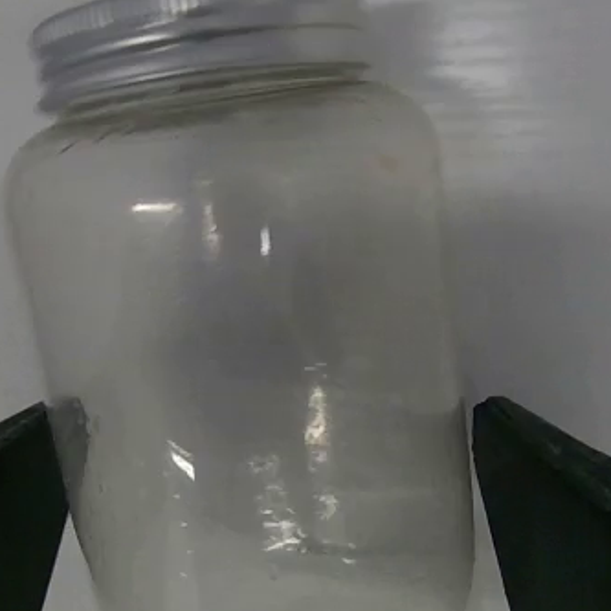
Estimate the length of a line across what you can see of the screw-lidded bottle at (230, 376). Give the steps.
True span ≈ 8.0 cm
Opposite edges: (51, 395), (456, 353)
Span in the image = sqrt((456 - 51)^2 + (395 - 353)^2) = 407 px
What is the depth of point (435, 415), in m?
0.14
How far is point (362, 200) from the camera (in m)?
0.13
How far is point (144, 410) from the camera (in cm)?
12.8
